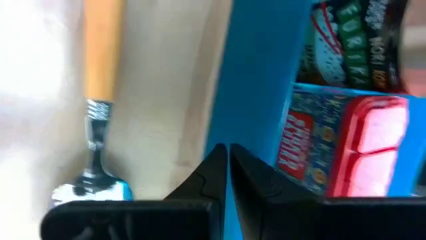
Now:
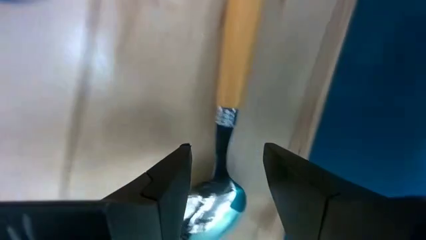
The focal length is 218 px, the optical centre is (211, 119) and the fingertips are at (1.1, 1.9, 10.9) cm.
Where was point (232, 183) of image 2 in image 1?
[112, 176]
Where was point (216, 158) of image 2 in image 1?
[90, 152]
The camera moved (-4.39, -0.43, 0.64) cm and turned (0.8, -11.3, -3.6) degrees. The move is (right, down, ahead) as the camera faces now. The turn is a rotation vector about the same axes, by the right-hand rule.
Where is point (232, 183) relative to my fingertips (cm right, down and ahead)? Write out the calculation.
In image 1: (112, 176)
Lens distortion: small
With the camera's turn undone = (112, 176) rotated by (-0.8, 11.3, 3.6) degrees = (157, 171)
Disparity in x = 157 - 232 = -75 px
Pixels from centre = 157 - 211 = -54 px
Depth = (focal length · move right - pixels from centre · move ahead) / disparity = (218 · (-4.39) - (-54) · 0.64) / (-75) = (-957.02 - (-34.56)) / (-75) = -922.46 / (-75) = 12.3 cm
Right of the camera = (x - centre x) · depth / focal length = (232 - 211) · 12.3 / 218 = 1.2 cm
Down from the camera = (y - centre y) · depth / focal length = (183 - 119) · 12.3 / 218 = 3.6 cm
From the fingertips = (right, down, depth) - fingertips = (1.2, 3.6, 12.3) - (1.1, 1.9, 10.9) = (0.1, 1.7, 1.4) cm
Between the fingers? no
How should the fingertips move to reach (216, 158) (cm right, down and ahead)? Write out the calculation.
In image 1: (90, 152)
Lens distortion: small
With the camera's turn undone = (90, 152) rotated by (-0.8, 11.3, 3.6) degrees = (139, 146)
Disparity in x = 139 - 216 = -77 px
Pixels from centre = 139 - 211 = -72 px
Depth = (focal length · move right - pixels from centre · move ahead) / disparity = (218 · (-4.39) - (-72) · 0.64) / (-77) = (-957.02 - (-46.08)) / (-77) = -910.94 / (-77) = 11.8 cm
Right of the camera = (x - centre x) · depth / focal length = (216 - 211) · 11.8 / 218 = 0.3 cm
Down from the camera = (y - centre y) · depth / focal length = (158 - 119) · 11.8 / 218 = 2.1 cm
From the fingertips = (right, down, depth) - fingertips = (0.3, 2.1, 11.8) - (1.1, 1.9, 10.9) = (-0.8, 0.2, 0.9) cm
Between the fingers? maybe
